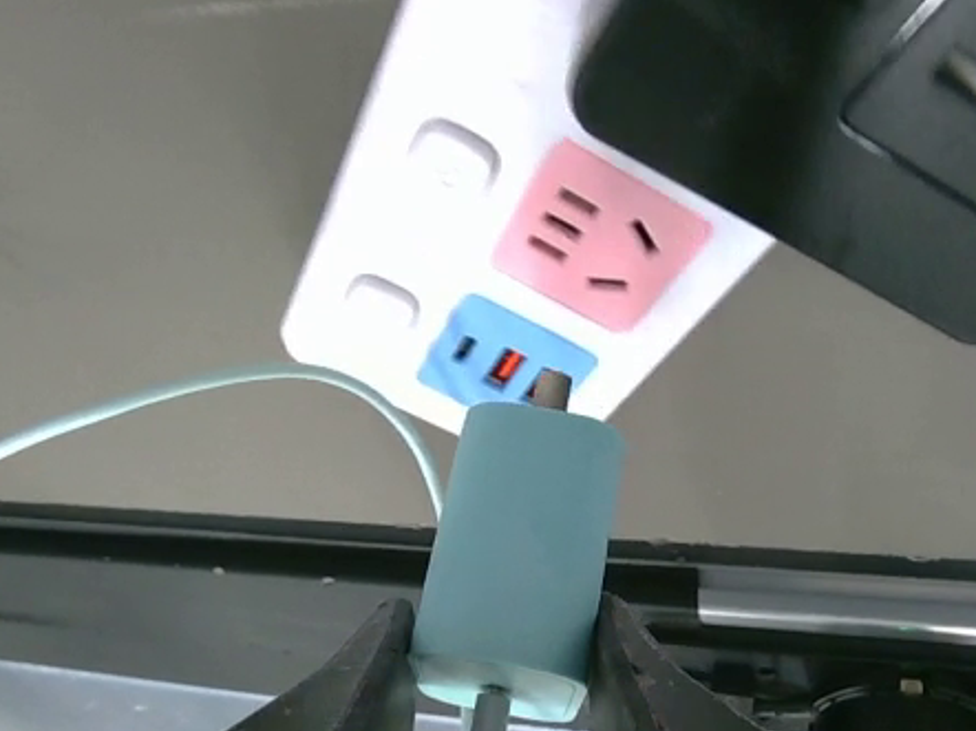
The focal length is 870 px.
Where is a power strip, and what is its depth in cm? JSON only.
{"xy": [495, 248], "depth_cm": 17.4}
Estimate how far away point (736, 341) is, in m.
0.22
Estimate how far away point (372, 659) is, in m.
0.11
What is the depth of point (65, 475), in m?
0.34
